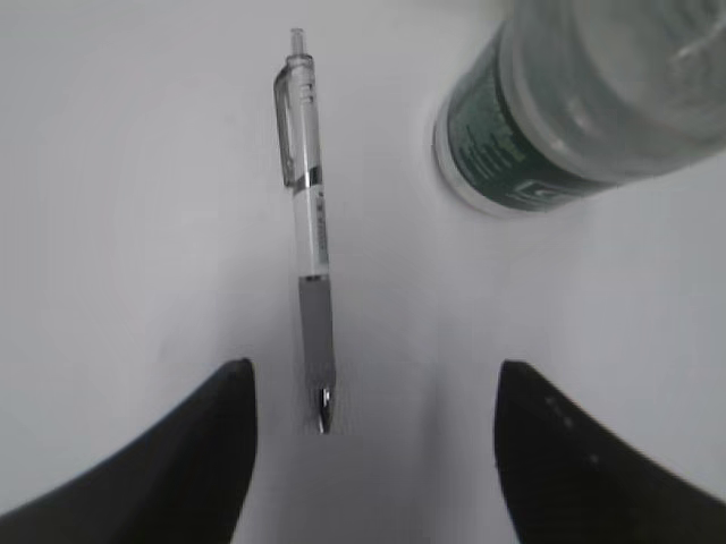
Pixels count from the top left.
Camera-to-spot at pixel [309, 282] range?
a: 0.20 m
b: 0.87 m
c: 0.32 m
d: 0.53 m
a
In three-dimensional space, how far apart are the pen at pixel [312, 227] and the spot at pixel [597, 501]?
a: 0.14 m
b: 0.29 m
c: 0.20 m
d: 0.10 m
a
depth of the spot at pixel [38, 197]
a: 0.19 m
b: 0.12 m
a
What depth does the camera see the pen at pixel [312, 227] at?
a: 0.38 m
b: 0.20 m
b
In terms of depth, which comes first from the camera: the spot at pixel [597, 501] or the spot at pixel [650, 249]?
a: the spot at pixel [597, 501]
b: the spot at pixel [650, 249]
a
So how far away from us is the spot at pixel [321, 161] in this picture?
a: 0.85 m
b: 0.42 m
c: 0.21 m
d: 1.74 m
c
